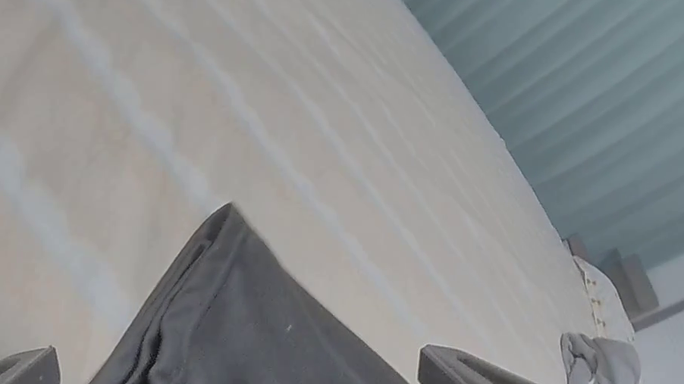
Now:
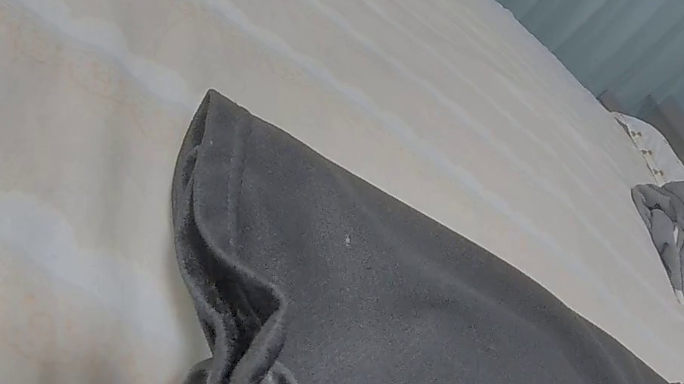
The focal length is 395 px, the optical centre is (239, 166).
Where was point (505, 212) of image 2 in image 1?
[418, 334]
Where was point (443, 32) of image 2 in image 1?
[426, 163]
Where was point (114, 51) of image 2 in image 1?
[165, 147]
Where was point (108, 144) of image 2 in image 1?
[147, 221]
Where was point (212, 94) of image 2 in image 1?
[231, 206]
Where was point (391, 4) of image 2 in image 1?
[388, 131]
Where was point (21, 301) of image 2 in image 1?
[76, 316]
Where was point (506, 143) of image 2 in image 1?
[444, 276]
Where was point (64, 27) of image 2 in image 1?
[134, 117]
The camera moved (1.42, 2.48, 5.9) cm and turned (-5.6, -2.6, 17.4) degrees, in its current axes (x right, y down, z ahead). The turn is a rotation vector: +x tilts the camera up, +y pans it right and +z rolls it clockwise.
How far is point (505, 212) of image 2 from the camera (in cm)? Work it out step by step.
In image 1: (418, 334)
Lens distortion: too large to triangulate
Depth by eye ≈ 20.9 cm
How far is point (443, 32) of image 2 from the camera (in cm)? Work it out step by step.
In image 1: (426, 163)
Lens distortion: too large to triangulate
Depth by eye ≈ 37.8 cm
